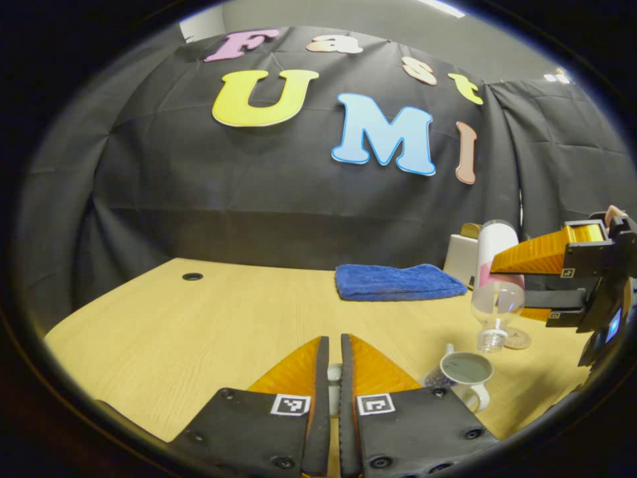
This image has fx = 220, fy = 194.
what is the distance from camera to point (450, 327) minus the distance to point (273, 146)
Approximately -25.7 cm.
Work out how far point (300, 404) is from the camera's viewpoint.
I'd say 5.6 cm.
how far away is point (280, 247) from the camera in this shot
63.5 cm or so.
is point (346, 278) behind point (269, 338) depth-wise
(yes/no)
Yes.
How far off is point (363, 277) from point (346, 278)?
I get 4.6 cm.
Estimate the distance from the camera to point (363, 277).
I'd estimate 53.2 cm.
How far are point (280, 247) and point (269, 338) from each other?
About 38.4 cm apart.
